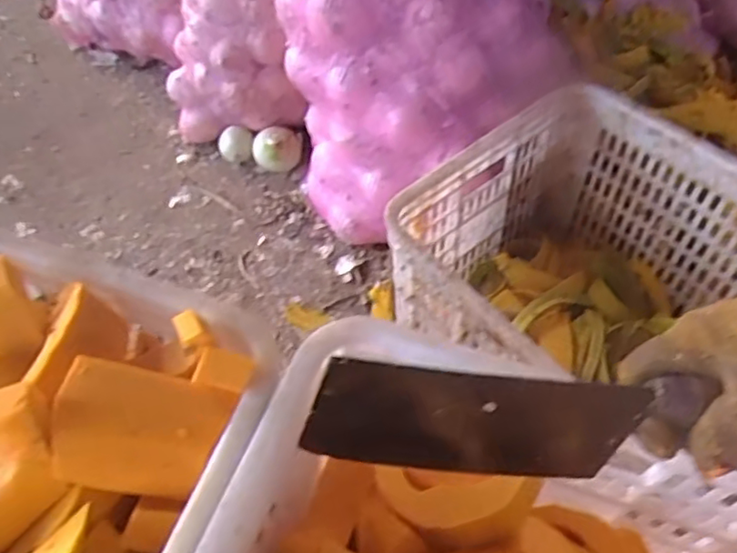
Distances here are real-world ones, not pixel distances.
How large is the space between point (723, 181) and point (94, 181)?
0.982 meters

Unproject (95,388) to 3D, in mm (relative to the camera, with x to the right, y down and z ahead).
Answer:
(-147, 60, 338)

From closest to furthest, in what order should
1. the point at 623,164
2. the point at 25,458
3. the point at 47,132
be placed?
the point at 25,458 < the point at 623,164 < the point at 47,132

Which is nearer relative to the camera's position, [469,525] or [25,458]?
[25,458]

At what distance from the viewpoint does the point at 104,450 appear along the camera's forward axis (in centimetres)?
33.0

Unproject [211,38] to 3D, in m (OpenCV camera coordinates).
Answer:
(-0.253, -0.384, 1.011)

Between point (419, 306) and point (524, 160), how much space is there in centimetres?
24.9

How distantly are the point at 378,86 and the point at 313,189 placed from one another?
24.1 cm

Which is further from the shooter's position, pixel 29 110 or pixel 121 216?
pixel 29 110

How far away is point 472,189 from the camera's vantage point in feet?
2.567

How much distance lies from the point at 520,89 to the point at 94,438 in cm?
69.2

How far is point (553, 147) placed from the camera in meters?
0.858

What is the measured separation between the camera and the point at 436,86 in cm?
81.4

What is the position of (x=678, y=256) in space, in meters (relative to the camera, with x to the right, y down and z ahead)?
(0.408, -0.026, 0.825)

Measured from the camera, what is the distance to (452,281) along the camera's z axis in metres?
0.629

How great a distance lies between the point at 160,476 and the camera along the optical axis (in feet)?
1.087

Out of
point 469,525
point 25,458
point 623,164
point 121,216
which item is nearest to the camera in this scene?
point 25,458

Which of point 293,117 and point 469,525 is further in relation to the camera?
point 293,117

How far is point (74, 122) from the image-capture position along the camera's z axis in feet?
3.945

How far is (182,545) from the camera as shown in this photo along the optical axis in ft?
0.997

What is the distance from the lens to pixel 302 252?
1.022 meters

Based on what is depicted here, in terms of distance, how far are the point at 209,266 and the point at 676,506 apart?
76.7cm

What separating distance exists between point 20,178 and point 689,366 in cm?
112.4
